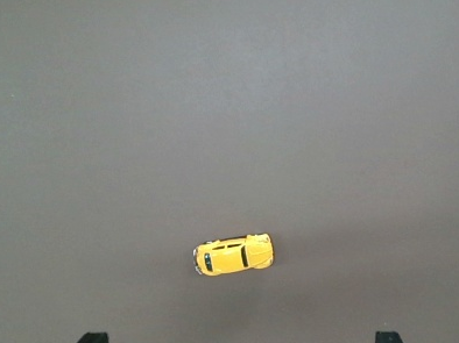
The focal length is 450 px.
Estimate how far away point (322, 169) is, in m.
0.632
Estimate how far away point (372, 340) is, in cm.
65.2
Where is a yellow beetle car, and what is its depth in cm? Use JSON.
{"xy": [246, 252], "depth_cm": 61.2}
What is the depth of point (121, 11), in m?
0.614
